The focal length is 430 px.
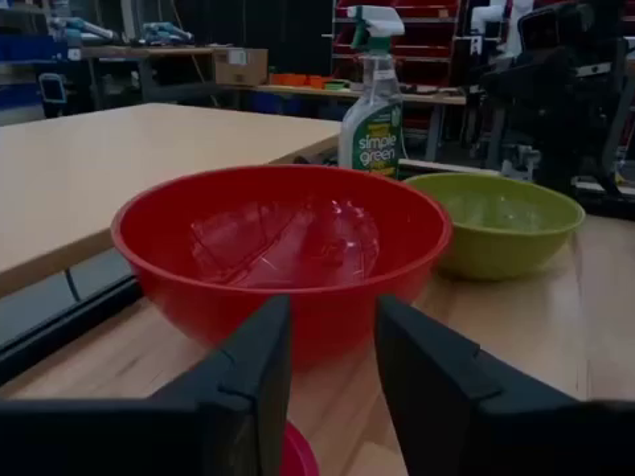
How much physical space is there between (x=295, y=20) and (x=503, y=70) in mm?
4389

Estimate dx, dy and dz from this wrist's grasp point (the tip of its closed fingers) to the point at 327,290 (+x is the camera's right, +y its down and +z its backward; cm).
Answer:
(-0.1, 0.8, -12.4)

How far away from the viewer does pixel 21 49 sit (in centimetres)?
347.6

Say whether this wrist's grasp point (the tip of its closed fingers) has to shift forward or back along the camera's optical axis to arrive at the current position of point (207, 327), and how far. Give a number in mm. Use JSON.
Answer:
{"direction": "forward", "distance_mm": 152}

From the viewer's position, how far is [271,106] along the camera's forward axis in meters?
3.530

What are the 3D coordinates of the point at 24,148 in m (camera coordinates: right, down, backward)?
(-0.562, -0.171, -0.798)

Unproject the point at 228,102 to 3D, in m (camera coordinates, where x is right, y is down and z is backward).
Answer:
(-0.756, -1.142, -3.597)

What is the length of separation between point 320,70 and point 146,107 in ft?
11.304

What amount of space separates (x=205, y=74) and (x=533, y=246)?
12.350 ft

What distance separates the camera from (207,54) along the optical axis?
3.585m

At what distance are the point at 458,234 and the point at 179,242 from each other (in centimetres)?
25.7

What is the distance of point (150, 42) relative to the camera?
3674mm

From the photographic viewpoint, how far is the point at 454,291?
0.441 m

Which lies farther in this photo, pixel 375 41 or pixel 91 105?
pixel 91 105

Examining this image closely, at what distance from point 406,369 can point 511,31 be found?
281.8 cm

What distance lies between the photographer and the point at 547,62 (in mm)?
488

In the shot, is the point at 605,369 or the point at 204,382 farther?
the point at 605,369

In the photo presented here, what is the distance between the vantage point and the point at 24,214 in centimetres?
50.4

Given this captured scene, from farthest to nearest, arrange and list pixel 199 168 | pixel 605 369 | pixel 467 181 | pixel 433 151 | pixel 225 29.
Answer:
pixel 225 29 > pixel 433 151 > pixel 199 168 > pixel 467 181 > pixel 605 369

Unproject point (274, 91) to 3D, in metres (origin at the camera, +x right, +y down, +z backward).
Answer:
(-0.308, -1.036, -3.039)

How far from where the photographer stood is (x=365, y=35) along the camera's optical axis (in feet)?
2.034

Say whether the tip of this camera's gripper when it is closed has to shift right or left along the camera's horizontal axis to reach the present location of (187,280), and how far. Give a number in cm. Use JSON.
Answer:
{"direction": "left", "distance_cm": 7.9}

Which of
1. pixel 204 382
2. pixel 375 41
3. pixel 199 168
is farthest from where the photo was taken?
pixel 199 168

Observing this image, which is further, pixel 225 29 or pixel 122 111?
pixel 225 29

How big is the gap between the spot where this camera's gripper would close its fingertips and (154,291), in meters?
0.190

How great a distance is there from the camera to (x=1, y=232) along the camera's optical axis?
1.508 ft

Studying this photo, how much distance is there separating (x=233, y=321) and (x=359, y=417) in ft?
0.376
